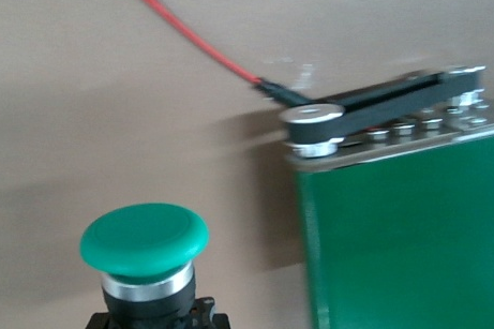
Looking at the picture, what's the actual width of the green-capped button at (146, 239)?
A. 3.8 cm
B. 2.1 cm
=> A
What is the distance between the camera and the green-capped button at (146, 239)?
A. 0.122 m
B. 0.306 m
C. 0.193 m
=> A
